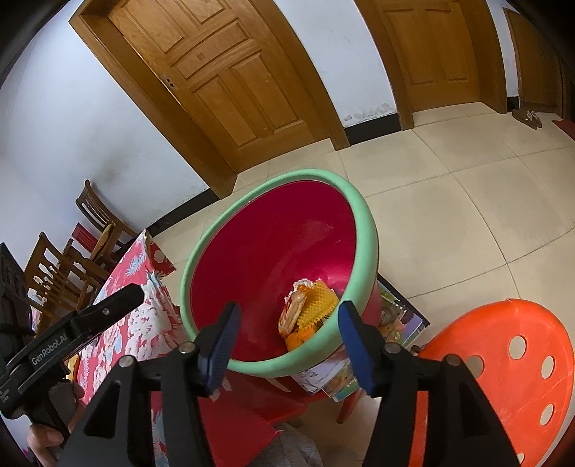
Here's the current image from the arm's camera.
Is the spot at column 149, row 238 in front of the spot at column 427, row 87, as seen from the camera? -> yep
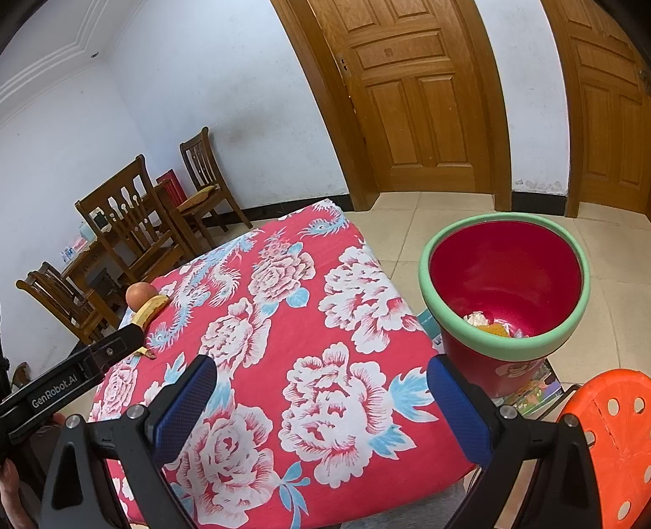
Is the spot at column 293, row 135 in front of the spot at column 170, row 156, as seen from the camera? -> yep
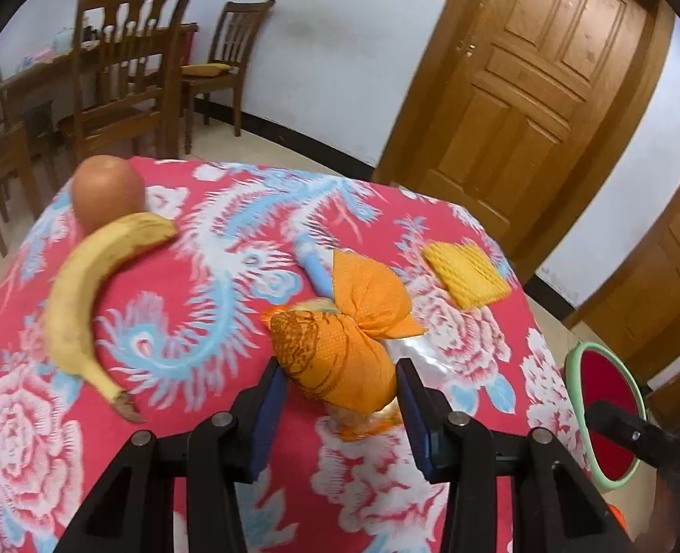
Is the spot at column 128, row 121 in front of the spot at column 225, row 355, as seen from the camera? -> nope
